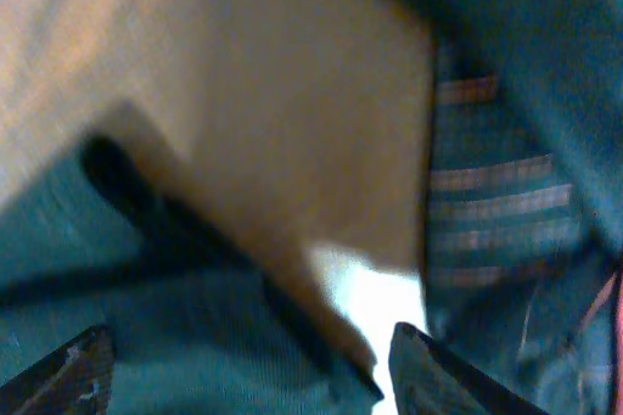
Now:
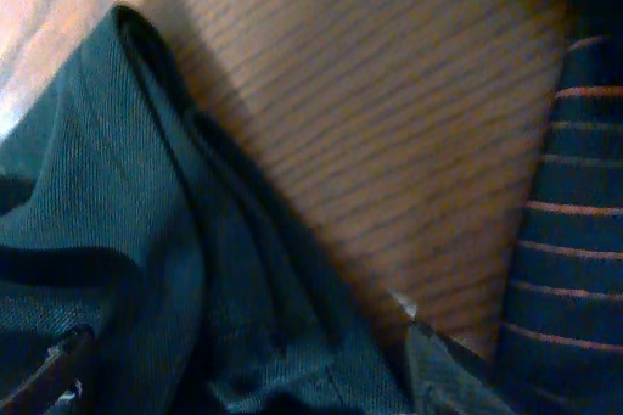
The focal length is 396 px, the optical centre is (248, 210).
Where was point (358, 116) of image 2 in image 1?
[290, 129]
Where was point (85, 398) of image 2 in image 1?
on the gripper
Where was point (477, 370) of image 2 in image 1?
on the gripper
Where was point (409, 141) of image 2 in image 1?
[334, 144]
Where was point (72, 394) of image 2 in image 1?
on the gripper
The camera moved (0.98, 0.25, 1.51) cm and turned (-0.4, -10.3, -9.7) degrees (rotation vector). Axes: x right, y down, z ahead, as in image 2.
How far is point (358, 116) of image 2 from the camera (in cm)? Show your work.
Same point in image 1: (290, 129)
Lens distortion: small
Without the rotation = (290, 129) rotated by (0.4, 10.3, 9.7) degrees = (378, 138)
Shift in y = 138 − 116 = 22 px
Pixels from centre = 138 − 210 = -72 px
Depth = (focal length × move down − pixels from centre × move ahead) ÷ shift = (396 × 0.25 − (-72) × 1.51) ÷ 22 = (99 − (-108.72)) ÷ 22 = 207.72 ÷ 22 = 9.4 cm
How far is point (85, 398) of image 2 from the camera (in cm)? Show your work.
Same point in image 1: it moves with the camera, so can't triangulate
Estimated depth ≈ 8.6 cm
